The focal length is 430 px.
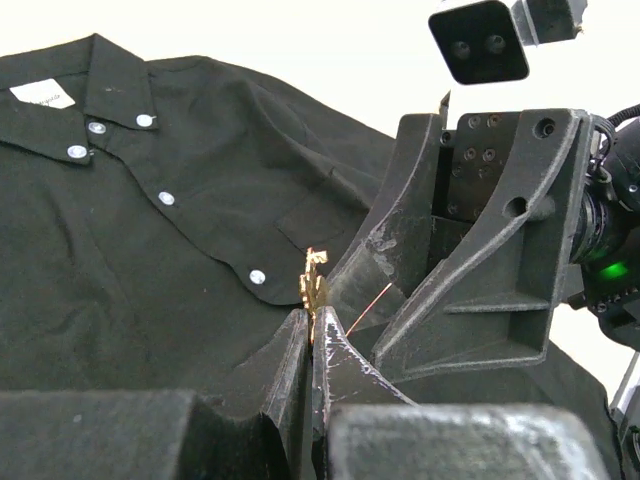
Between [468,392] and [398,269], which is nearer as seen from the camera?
[398,269]

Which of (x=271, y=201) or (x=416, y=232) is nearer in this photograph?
(x=416, y=232)

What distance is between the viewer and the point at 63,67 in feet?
1.14

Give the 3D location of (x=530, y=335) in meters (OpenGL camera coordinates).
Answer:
(0.086, -0.039, -0.171)

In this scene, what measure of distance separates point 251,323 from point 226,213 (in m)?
0.09

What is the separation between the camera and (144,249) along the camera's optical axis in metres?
0.29

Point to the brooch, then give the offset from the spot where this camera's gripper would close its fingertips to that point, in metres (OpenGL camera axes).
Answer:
(313, 278), offset (0.000, 0.013, 0.002)

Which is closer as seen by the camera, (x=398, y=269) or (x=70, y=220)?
(x=398, y=269)

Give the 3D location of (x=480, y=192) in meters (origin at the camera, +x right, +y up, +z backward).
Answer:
(0.072, 0.021, -0.191)

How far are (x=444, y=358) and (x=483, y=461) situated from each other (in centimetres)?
13.5

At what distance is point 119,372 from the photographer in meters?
0.24

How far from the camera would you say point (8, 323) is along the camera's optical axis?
0.23m

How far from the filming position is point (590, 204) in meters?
0.21

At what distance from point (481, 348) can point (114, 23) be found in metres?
0.43

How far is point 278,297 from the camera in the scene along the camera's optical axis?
1.044 ft

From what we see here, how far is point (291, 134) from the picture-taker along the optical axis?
39.0 centimetres

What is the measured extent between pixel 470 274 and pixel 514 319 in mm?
38

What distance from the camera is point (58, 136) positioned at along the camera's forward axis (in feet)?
1.01
